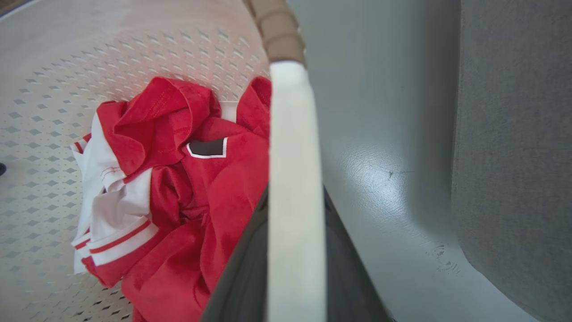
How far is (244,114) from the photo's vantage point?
179 mm
